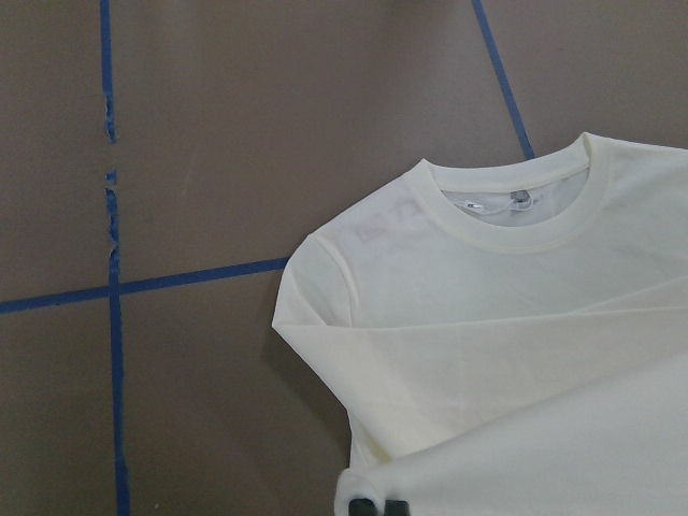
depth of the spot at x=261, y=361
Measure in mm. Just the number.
421
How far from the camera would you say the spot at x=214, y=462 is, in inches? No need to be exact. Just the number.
16
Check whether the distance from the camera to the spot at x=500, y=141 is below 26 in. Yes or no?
yes
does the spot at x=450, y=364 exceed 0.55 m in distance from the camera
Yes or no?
no
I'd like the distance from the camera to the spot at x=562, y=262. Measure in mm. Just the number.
453
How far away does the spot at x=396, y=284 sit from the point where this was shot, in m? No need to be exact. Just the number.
0.44
